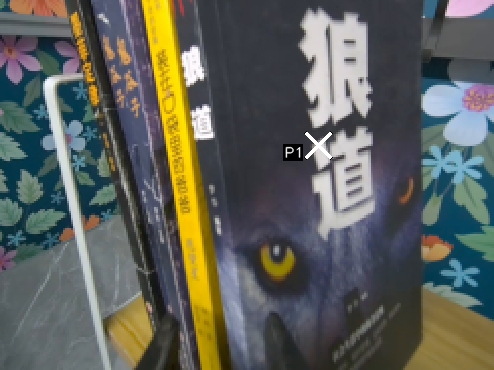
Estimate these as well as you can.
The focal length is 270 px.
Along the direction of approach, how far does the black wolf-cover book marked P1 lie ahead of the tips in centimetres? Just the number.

5.0

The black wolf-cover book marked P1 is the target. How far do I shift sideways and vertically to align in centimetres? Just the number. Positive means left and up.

-4.5, 4.4

